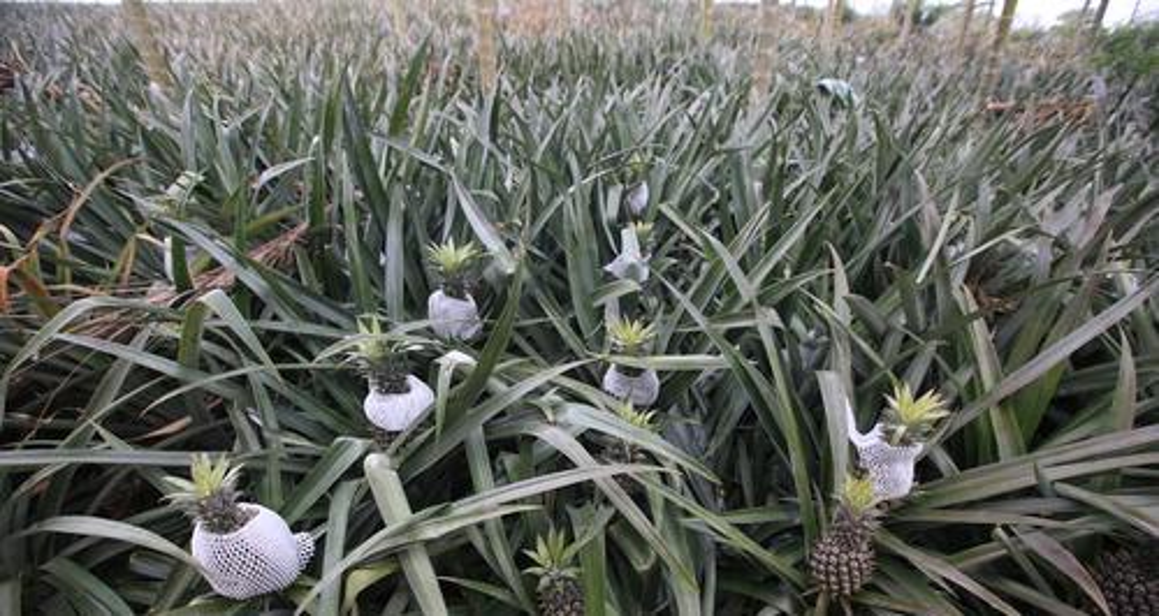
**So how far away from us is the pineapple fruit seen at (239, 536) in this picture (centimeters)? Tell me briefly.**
The distance from the camera to the pineapple fruit seen at (239, 536) is 68.7 centimetres.

